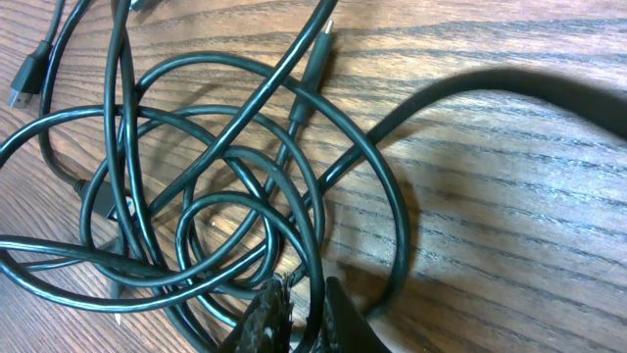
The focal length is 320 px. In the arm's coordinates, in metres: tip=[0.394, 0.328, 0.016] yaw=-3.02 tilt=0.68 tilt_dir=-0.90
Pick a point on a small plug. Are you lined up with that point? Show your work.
Small plug: pixel (29, 77)
Where the gripper would land, going straight down: (334, 278)
Gap right in the picture ≈ -0.212 m
Gap up in the picture ≈ 0.113 m
Picture right, in the arm's axes = (cos(yaw), sin(yaw)) = (cos(-3.02), sin(-3.02)) = (-0.993, -0.121)
Picture up, in the arm's axes = (-sin(yaw), cos(yaw)) = (0.121, -0.993)
Move = gap right × picture right + gap up × picture up = -0.212 × (-0.993, -0.121) + 0.113 × (0.121, -0.993) = (0.224, -0.087) m
Goal = tip + move = (0.394, 0.328) + (0.224, -0.087) = (0.618, 0.241) m
Distance to move = √(0.224² + (-0.087)²) = 0.240 m
Lined up (within 0.02 m)? 0.240 ≥ 0.02, so no
